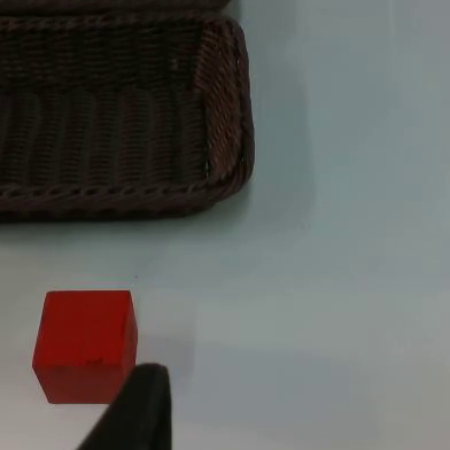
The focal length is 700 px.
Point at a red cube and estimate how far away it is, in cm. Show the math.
Position in the image: (88, 333)
Endpoints: (84, 292), (84, 403)
Apparent span = 403 - 292 = 111 px
True span: about 6.5 cm
Depth = focal length * true span / apparent span = 700 * 6.5 / 111 = 41.0 cm
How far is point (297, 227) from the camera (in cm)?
48.7
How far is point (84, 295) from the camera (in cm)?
40.3
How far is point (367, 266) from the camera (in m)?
0.463
